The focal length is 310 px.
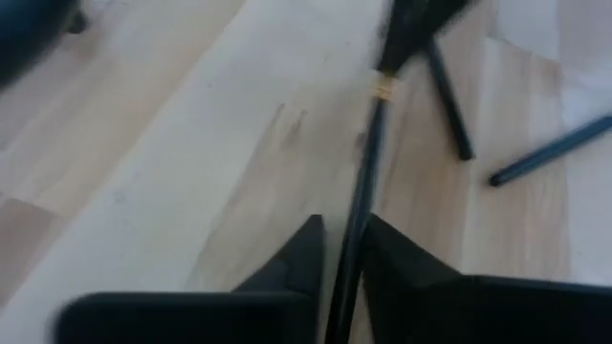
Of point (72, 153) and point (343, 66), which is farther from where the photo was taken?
point (343, 66)

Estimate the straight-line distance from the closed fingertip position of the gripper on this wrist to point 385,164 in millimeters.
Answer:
30

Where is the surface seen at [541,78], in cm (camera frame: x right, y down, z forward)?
(11.5, -4.7, 15.1)

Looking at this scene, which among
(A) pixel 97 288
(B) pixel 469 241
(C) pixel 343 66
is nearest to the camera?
(A) pixel 97 288

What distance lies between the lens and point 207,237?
96mm

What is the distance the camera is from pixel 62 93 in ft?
0.37

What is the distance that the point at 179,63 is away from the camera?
0.408ft

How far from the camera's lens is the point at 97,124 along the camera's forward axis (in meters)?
0.11

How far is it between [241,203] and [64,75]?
8.5 centimetres

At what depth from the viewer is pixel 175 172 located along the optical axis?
104 mm

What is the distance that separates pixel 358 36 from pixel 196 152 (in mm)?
91

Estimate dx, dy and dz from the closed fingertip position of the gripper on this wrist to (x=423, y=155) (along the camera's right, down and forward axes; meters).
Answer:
(0.035, -0.027, 0.011)

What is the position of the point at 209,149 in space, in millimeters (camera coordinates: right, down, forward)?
(-34, -9, 109)

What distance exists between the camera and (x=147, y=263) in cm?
9.2

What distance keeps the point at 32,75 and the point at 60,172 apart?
0.144 ft

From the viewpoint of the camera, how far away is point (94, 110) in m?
0.11

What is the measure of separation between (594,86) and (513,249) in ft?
0.36

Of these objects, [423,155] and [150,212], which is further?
[423,155]

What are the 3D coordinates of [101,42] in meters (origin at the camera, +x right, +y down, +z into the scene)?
(-0.083, -0.053, 0.124)

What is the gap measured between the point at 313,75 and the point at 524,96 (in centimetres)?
10.0

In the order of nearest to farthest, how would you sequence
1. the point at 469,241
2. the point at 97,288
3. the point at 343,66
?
1. the point at 97,288
2. the point at 469,241
3. the point at 343,66

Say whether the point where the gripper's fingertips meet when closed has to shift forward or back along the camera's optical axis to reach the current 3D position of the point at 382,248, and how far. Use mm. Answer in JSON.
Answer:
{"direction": "back", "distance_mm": 31}

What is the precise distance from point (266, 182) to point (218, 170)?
17 mm

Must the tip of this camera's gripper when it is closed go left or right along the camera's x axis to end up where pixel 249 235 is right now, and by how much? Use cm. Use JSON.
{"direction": "left", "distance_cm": 2.9}

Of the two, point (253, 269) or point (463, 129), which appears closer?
point (253, 269)

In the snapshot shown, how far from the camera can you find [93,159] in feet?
0.34

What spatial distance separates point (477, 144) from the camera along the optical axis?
0.415ft
